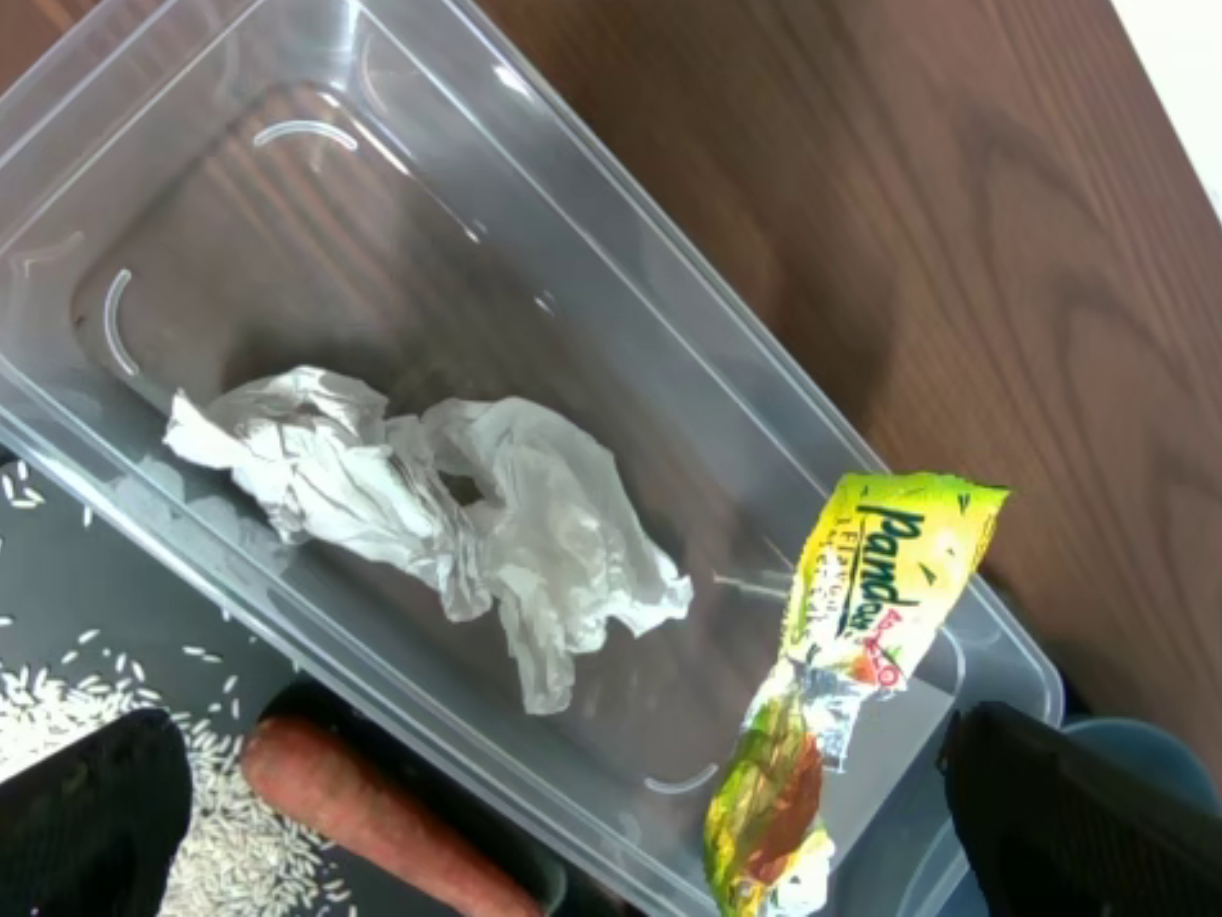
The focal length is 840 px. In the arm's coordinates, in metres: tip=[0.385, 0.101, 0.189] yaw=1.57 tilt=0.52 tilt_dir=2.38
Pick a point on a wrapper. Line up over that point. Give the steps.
Wrapper: at (904, 527)
Spot straight below the gripper: (357, 522)
Offset right in the image ≈ 0.139 m
Offset up in the image ≈ 0.002 m
Image right, in the arm's axes = (cos(yaw), sin(yaw)) = (cos(1.57), sin(1.57)) = (0.001, 1.000)
Image up, in the arm's axes = (-sin(yaw), cos(yaw)) = (-1.000, 0.001)
Move = offset right * image right + offset up * image up = 0.139 * (0.001, 1.000) + 0.002 * (-1.000, 0.001) = (-0.002, 0.139) m
Goal = tip + move = (0.385, 0.101) + (-0.002, 0.139) = (0.383, 0.240) m
Length of the move = sqrt((-0.002)^2 + 0.139^2) = 0.139 m
Lined up before the move (within 0.02 m)? 0.139 >= 0.02, so no
